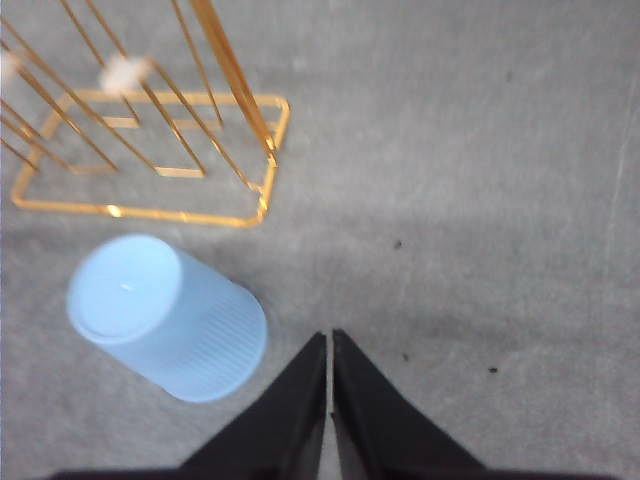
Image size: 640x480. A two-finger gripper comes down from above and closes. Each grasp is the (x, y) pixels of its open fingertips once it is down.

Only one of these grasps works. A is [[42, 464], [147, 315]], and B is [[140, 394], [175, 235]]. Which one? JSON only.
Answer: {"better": "B", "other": "finger_hits_object"}

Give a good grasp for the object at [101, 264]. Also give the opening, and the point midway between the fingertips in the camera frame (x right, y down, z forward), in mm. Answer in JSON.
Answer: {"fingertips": [[115, 383], [210, 248]], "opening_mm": 84, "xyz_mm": [-88, 40, 245]}

